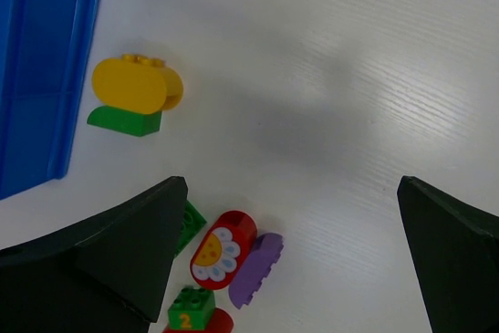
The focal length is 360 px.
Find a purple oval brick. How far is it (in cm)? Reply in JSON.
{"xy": [265, 252], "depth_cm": 29.3}
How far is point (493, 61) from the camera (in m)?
0.28
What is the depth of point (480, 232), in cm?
8.7
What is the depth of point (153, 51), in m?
0.30
